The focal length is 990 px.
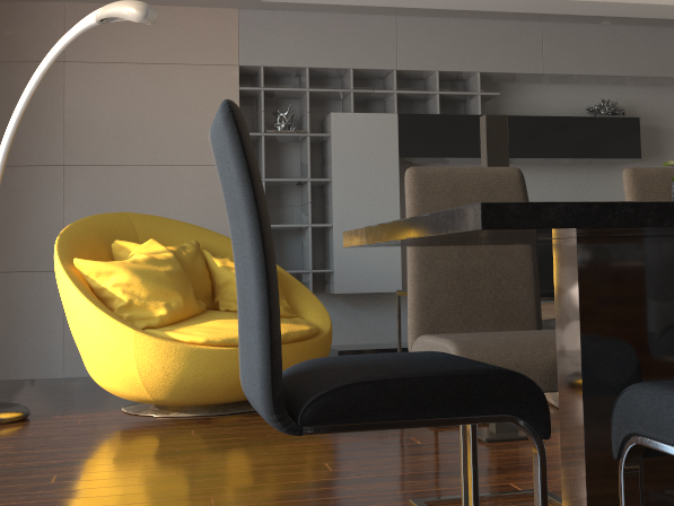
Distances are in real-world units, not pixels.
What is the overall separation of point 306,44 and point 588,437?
17.8 ft

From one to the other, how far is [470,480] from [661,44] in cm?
619

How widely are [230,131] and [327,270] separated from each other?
17.4 ft

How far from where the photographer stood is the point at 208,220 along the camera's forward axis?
6.84 metres

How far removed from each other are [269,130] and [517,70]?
1.92m

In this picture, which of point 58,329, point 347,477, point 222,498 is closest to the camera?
point 222,498

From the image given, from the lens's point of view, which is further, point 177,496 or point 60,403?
point 60,403

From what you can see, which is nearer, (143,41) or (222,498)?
(222,498)

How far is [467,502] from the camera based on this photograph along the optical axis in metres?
2.36

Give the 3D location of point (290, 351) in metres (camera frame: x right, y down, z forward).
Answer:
(-0.22, 0.47, 4.84)

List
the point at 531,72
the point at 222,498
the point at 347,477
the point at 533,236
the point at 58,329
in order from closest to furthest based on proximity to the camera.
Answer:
the point at 533,236
the point at 222,498
the point at 347,477
the point at 58,329
the point at 531,72

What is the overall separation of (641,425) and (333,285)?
5.57 metres

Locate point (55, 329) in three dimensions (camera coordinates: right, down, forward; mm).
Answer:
(-1830, 490, 6658)

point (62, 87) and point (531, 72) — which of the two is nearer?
point (62, 87)

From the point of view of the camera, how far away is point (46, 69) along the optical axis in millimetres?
4457

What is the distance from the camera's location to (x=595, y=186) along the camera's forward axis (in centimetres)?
779

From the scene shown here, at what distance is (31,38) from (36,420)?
2.99m

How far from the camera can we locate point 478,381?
173cm

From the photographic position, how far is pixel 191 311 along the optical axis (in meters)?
4.87

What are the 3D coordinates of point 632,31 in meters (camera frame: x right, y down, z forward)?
(2.29, -1.71, 7.46)

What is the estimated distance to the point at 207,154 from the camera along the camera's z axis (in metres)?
6.85

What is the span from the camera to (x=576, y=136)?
7.36m

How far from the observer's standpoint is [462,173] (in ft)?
9.56
